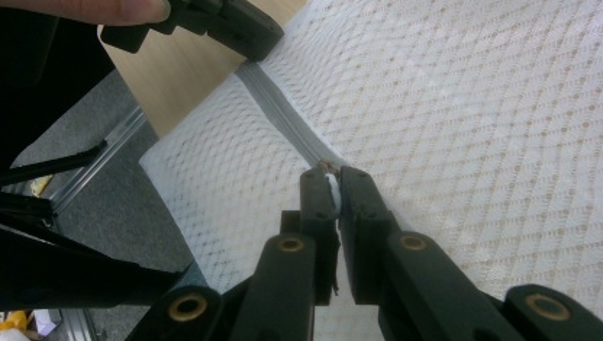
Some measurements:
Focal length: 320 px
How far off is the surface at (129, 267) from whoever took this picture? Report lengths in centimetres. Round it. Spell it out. thirty-five centimetres
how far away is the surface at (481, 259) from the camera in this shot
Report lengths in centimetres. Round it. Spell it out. thirteen centimetres
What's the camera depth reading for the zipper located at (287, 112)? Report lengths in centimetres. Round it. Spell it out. nineteen centimetres
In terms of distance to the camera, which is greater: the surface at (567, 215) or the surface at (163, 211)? the surface at (163, 211)
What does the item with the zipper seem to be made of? Mesh fabric
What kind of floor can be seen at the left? Grey carpet
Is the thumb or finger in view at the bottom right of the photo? No, it's at the top left.
